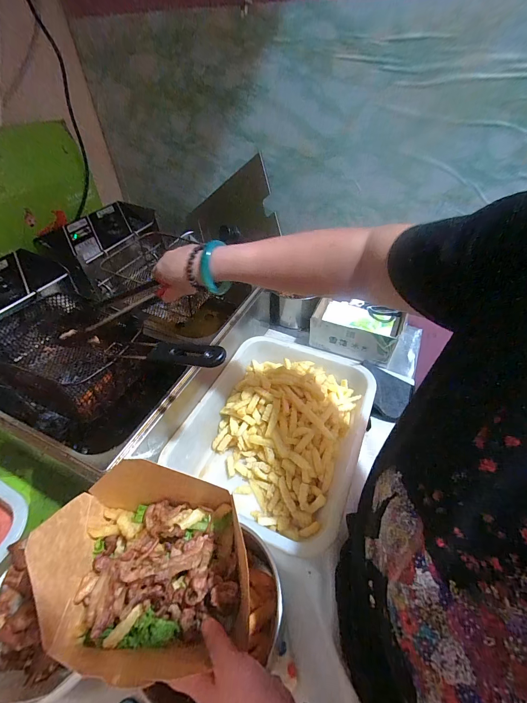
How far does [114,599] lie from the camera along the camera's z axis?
1.000 feet

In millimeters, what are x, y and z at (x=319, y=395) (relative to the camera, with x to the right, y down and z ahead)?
(108, 85, 590)

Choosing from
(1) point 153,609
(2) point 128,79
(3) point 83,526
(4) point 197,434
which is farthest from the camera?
(2) point 128,79

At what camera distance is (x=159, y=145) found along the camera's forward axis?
0.87m

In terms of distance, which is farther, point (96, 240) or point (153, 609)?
point (96, 240)

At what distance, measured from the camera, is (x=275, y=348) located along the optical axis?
69.4 centimetres

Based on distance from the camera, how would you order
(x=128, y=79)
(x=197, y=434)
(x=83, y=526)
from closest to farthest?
(x=83, y=526) → (x=197, y=434) → (x=128, y=79)

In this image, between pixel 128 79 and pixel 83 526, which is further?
pixel 128 79

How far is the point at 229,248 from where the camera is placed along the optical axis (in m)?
0.40

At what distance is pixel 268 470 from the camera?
544mm

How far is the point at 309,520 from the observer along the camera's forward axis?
1.636 ft

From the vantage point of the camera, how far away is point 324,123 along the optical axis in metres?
0.66

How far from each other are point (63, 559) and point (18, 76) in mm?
966

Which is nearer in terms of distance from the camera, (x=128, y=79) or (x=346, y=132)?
(x=346, y=132)

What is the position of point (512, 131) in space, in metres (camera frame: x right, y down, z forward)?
(0.433, -0.383, 0.529)

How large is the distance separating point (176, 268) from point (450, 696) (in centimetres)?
44.9

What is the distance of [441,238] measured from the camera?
10.78 inches

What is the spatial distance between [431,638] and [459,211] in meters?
0.73

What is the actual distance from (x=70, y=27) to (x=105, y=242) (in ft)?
2.03

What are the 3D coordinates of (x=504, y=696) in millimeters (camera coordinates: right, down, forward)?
(120, 171, 151)

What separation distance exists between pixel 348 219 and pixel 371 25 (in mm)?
339

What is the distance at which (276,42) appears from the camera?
607 mm

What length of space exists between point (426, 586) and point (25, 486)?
2.079ft
